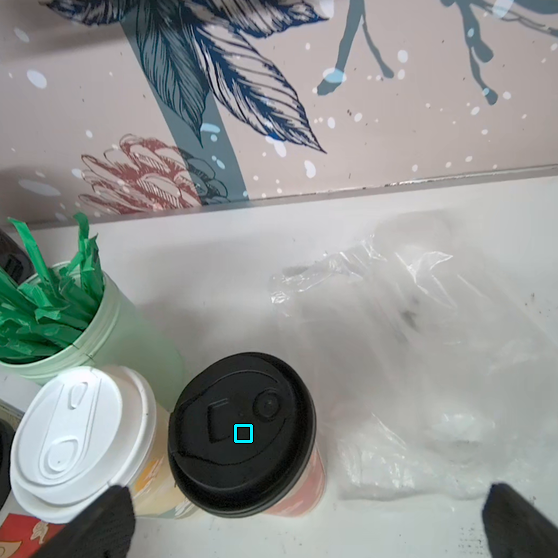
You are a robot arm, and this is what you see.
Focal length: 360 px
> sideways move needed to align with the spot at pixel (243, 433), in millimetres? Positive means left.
+38
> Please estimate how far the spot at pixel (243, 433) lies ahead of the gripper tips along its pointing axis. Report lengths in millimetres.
85
